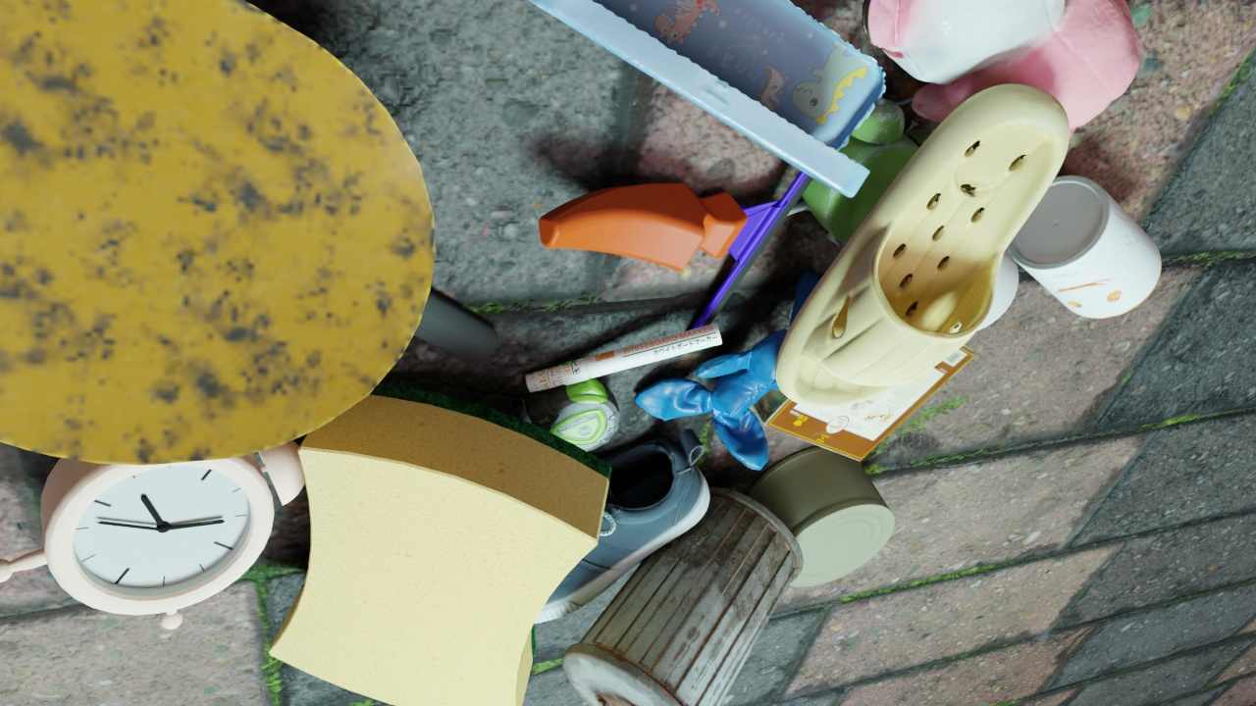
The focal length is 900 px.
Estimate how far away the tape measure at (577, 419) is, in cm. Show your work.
Edge pixels: (523, 414), (619, 414)
True size ≈ 7.3 cm
Apparent size = 619 - 523 = 96 px
Depth = focal length · true size / apparent size = 900 · 7.3 / 96 = 68.4 cm
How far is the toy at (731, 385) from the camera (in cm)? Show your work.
Edge pixels: (816, 272), (723, 445)
True size ≈ 15.2 cm
Apparent size = √((816 - 723)² + (445 - 272)²) = 196 px
Depth = focal length · true size / apparent size = 900 · 15.2 / 196 = 69.8 cm
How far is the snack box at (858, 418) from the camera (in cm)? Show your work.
Edge pixels: (766, 420), (974, 356)
True size ≈ 18.5 cm
Apparent size = √((974 - 766)² + (420 - 356)²) = 218 px
Depth = focal length · true size / apparent size = 900 · 18.5 / 218 = 76.4 cm
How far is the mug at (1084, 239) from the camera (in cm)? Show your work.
Edge pixels: (1037, 205), (1145, 300)
True size ≈ 11.5 cm
Apparent size = √((1145 - 1037)² + (300 - 205)²) = 144 px
Depth = focal length · true size / apparent size = 900 · 11.5 / 144 = 71.9 cm
